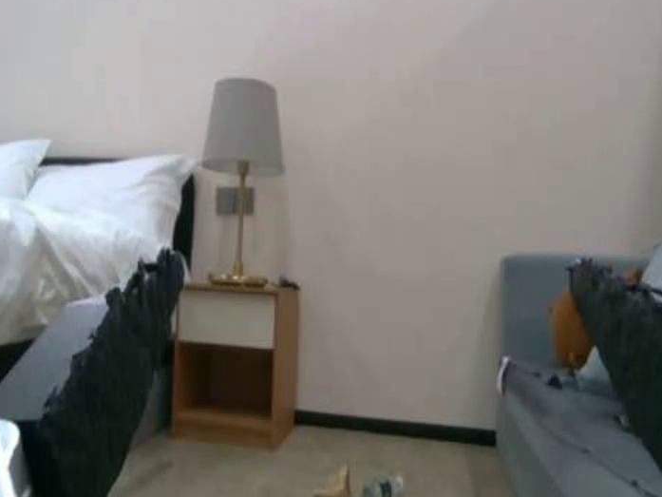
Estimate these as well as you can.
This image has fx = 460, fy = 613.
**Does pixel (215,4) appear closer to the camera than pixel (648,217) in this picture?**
no

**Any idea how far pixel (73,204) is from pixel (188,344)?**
62 centimeters

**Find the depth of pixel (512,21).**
192 centimeters

